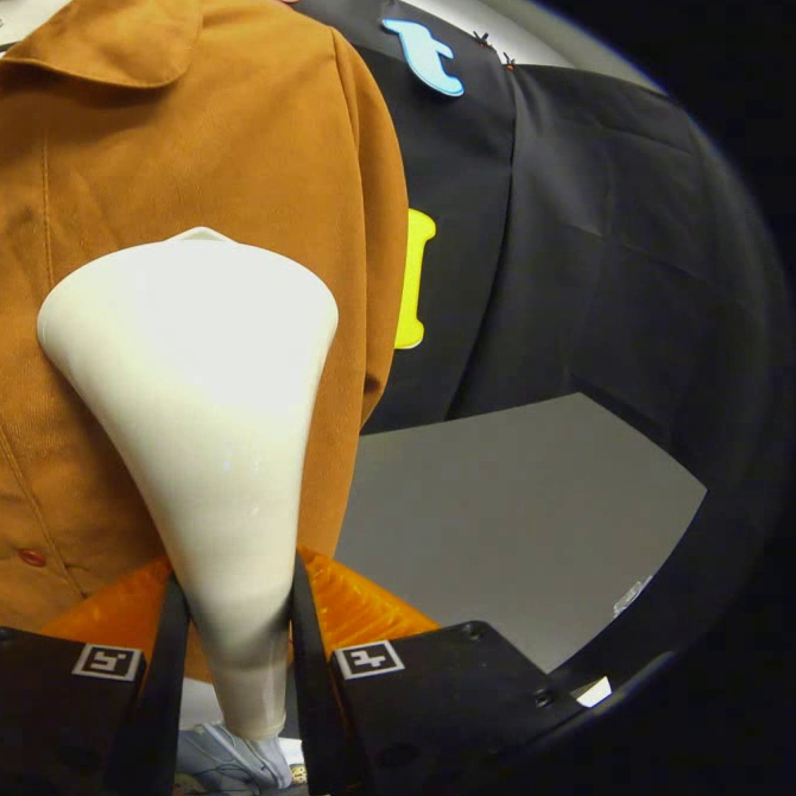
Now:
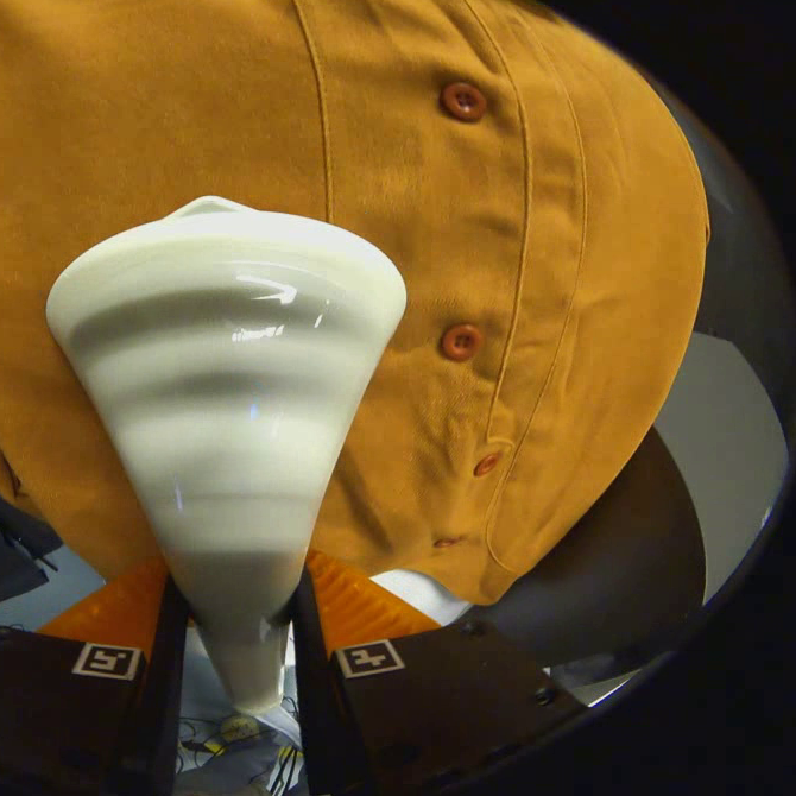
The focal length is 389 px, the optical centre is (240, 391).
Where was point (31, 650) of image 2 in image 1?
on the gripper
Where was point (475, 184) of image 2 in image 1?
out of view
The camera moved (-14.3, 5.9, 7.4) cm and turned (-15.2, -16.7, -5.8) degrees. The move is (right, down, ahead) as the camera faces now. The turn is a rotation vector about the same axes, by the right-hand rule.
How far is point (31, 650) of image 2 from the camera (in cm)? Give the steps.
Same point in image 1: it moves with the camera, so can't triangulate
Depth ≈ 5.7 cm
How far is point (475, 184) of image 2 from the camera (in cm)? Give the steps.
Same point in image 1: out of view, so can't triangulate
Depth ≈ 8.8 cm
